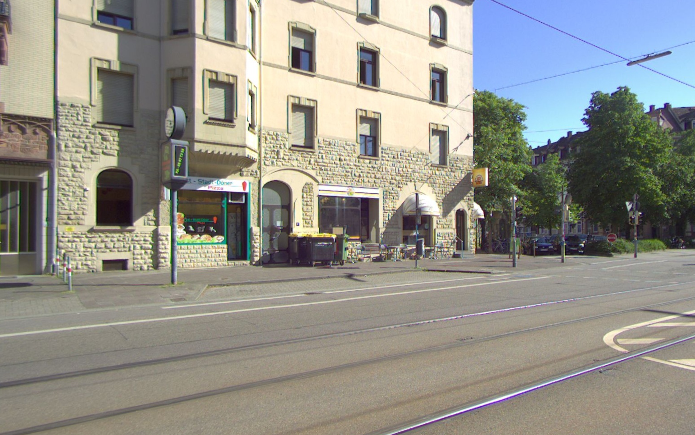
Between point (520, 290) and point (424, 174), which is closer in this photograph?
point (520, 290)

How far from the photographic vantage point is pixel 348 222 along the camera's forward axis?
26870 mm

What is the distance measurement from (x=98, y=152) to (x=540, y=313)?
15284mm

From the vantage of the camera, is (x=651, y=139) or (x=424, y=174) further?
(x=651, y=139)

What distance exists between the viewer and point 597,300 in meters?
9.30

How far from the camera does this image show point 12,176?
14.9 metres

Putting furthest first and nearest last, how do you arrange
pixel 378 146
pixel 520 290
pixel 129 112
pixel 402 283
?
1. pixel 378 146
2. pixel 129 112
3. pixel 402 283
4. pixel 520 290

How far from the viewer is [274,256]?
19907mm

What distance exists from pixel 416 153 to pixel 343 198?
4.79m

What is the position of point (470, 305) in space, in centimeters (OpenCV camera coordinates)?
(248, 169, 881)

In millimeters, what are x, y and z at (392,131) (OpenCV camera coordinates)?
(2420, -4381, 23698)

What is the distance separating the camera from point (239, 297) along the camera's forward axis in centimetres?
1122

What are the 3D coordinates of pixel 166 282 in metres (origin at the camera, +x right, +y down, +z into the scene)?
(-5.27, 1.82, 13.00)

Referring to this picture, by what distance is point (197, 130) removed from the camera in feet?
55.3

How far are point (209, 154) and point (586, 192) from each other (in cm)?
3305

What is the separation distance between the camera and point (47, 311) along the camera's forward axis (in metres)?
9.58

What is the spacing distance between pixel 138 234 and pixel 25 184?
379cm

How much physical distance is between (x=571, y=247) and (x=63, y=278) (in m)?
32.9

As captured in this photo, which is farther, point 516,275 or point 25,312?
point 516,275

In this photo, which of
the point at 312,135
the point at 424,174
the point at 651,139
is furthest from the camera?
the point at 651,139

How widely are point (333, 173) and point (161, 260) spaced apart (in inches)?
339

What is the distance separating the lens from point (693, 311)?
7879 mm

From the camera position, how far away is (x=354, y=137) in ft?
73.1
